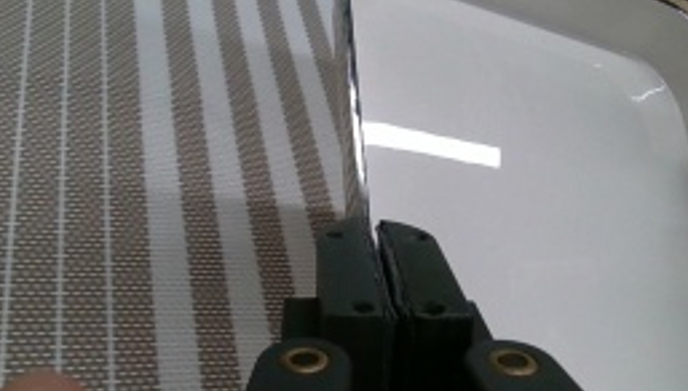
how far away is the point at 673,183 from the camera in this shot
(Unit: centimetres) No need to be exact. 20 centimetres
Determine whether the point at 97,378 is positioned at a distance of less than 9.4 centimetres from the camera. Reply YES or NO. NO
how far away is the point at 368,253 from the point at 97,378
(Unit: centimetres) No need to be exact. 9 centimetres
